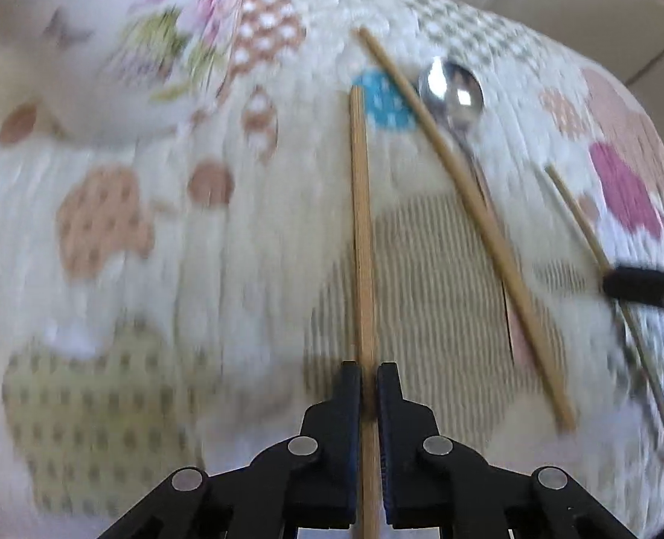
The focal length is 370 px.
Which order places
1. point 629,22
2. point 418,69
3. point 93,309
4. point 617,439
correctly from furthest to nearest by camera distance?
point 629,22 → point 418,69 → point 617,439 → point 93,309

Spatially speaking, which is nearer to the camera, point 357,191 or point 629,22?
point 357,191

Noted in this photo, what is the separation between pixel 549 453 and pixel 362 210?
13.6cm

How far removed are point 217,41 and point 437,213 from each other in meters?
0.117

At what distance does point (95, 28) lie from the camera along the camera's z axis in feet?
0.244

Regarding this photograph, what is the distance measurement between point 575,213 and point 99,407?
9.64 inches

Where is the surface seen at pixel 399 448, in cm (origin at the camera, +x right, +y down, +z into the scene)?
(1.5, 4.0, 7.6)

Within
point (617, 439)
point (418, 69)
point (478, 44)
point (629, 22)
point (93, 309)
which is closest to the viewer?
point (93, 309)

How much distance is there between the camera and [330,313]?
5.23 inches

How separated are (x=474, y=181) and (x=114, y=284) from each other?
0.162m

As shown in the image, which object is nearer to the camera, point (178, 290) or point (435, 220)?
point (178, 290)

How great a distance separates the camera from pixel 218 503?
6.1cm

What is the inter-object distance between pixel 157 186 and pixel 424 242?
0.364ft

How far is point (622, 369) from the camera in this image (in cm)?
15.2

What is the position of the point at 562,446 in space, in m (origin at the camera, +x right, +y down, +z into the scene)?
(0.104, 0.081, 0.132)

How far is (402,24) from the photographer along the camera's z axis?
198 mm

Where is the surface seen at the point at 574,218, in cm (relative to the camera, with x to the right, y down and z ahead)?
(13.6, -3.1, 17.7)

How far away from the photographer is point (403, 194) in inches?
6.12

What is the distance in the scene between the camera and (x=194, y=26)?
0.327ft

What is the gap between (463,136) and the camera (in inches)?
6.92

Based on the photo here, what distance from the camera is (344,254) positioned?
0.141 metres

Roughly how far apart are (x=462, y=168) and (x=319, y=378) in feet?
0.372

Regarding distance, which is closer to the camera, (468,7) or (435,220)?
(435,220)
